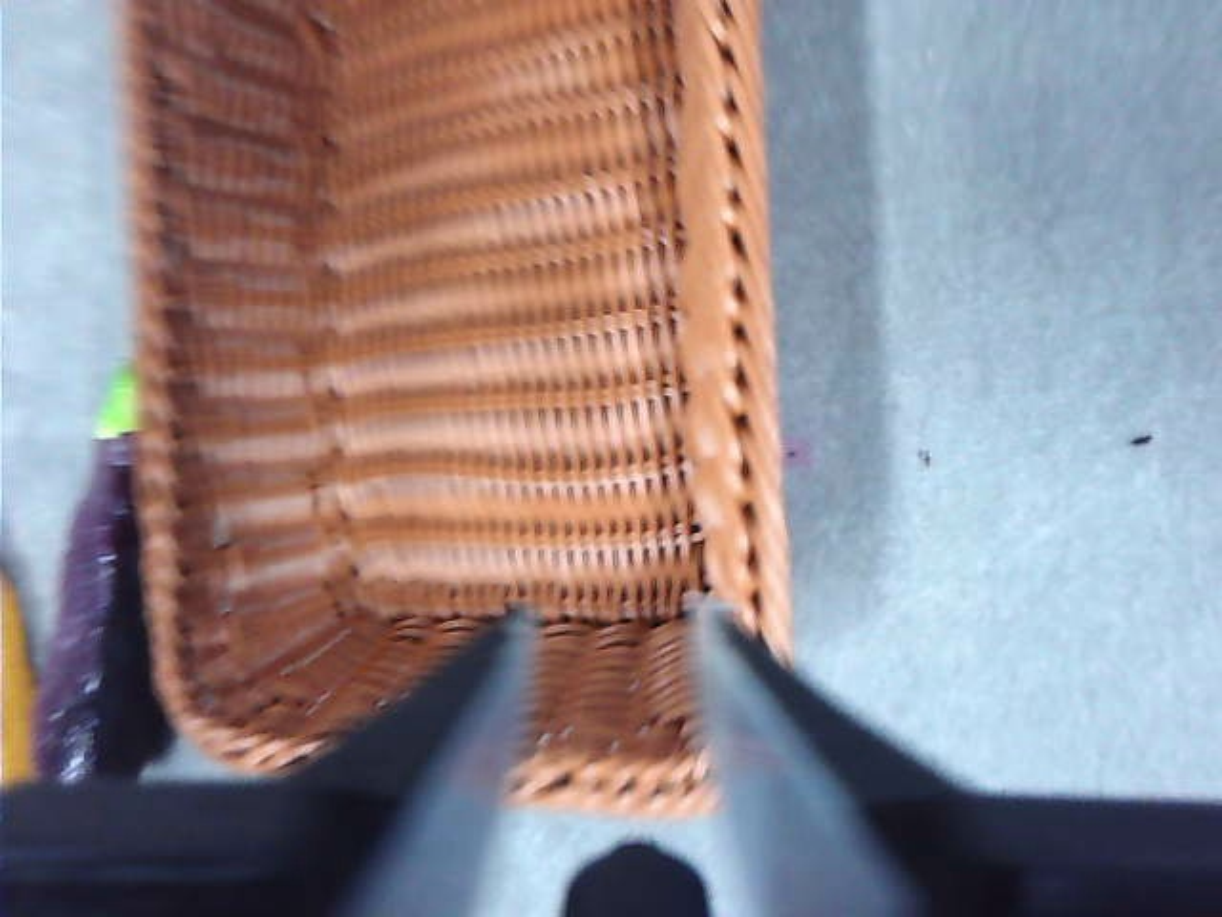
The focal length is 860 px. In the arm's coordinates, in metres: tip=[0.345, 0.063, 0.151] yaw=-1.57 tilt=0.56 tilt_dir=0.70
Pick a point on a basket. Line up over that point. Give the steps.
Basket: at (442, 325)
Spot straight below the gripper: (727, 585)
Error right in the image: about -0.110 m
Error up in the image: about 0.074 m
Image right, in the arm's axes = (cos(yaw), sin(yaw)) = (cos(-1.57), sin(-1.57)) = (0.001, -1.000)
Image up, in the arm's axes = (-sin(yaw), cos(yaw)) = (1.000, 0.001)
Move = error right * image right + error up * image up = -0.110 * (0.001, -1.000) + 0.074 * (1.000, 0.001) = (0.074, 0.110) m
Goal = tip + move = (0.345, 0.063) + (0.074, 0.110) = (0.419, 0.173) m
Length of the move = sqrt(0.074^2 + 0.110^2) = 0.133 m
Lined up before the move (within 0.02 m)? 0.133 >= 0.02, so no
